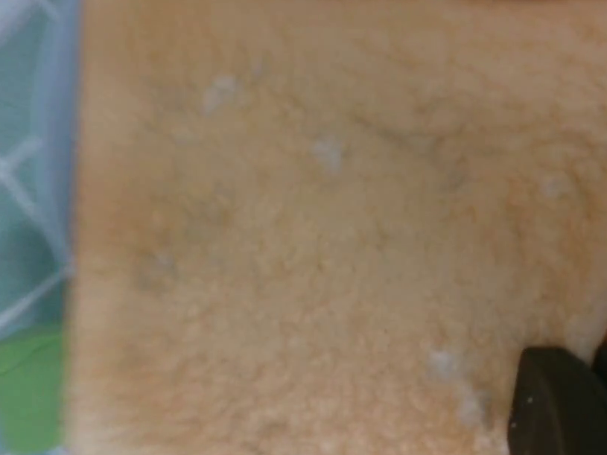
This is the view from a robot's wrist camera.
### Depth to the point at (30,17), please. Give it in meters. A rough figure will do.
0.22 meters.

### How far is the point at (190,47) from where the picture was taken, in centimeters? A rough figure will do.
11 centimeters.

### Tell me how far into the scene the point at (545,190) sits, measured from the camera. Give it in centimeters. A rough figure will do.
11 centimeters.

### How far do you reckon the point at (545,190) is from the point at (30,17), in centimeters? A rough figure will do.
18 centimeters.

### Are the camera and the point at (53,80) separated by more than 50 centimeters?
No.

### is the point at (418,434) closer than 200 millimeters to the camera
Yes.

